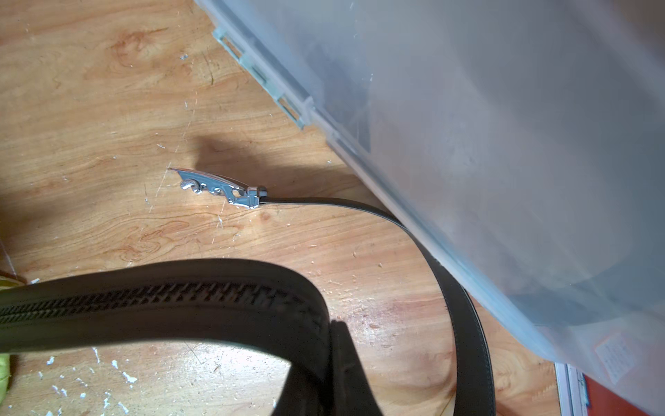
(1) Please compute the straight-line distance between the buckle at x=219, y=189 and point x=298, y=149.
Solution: 8.3 cm
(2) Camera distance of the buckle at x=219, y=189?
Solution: 21.7 cm
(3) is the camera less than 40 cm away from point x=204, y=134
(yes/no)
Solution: yes
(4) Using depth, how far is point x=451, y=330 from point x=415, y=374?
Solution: 5.8 cm
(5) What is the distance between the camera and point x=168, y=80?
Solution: 23.3 cm
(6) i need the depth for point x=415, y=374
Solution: 24.3 cm
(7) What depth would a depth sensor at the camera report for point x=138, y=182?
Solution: 24.1 cm
